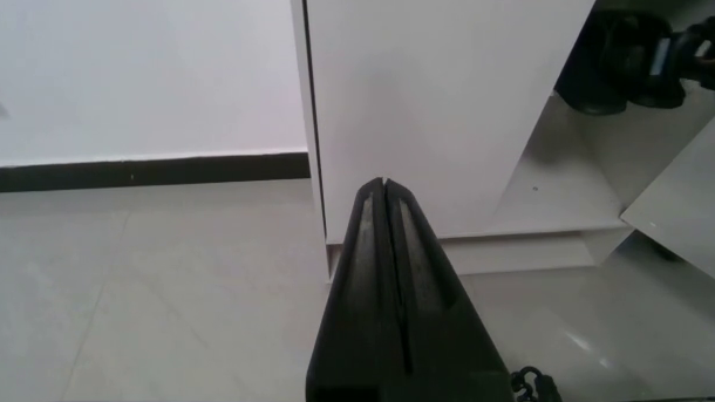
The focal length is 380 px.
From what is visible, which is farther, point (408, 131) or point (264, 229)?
point (264, 229)

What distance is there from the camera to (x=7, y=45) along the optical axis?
0.472m

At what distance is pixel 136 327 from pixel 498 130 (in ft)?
1.718

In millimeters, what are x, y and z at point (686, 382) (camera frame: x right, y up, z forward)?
(437, -242, 499)

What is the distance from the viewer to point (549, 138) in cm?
57.7

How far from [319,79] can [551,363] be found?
1.564 ft

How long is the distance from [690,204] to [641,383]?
0.252m

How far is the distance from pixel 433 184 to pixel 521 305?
278 millimetres

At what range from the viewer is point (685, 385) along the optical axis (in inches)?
19.56

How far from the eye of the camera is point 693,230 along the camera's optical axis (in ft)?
1.378

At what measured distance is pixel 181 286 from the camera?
55.1 centimetres

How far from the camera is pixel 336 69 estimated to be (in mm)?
291

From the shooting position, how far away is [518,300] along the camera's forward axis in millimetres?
560

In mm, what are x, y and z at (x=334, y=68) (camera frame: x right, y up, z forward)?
(-18, 100, 289)

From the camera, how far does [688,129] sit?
0.396 meters

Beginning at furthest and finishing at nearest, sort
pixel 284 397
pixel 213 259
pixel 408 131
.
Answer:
pixel 213 259
pixel 284 397
pixel 408 131

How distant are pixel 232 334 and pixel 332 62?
1.298 feet

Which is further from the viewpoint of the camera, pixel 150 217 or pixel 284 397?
pixel 150 217

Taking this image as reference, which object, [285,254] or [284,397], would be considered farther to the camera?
[285,254]

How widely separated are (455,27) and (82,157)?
0.613 metres

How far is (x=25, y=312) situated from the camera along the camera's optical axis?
0.522 m

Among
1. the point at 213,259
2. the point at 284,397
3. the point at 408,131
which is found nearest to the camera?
the point at 408,131

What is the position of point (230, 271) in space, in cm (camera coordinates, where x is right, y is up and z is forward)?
(-19.3, -10.6, 56.8)
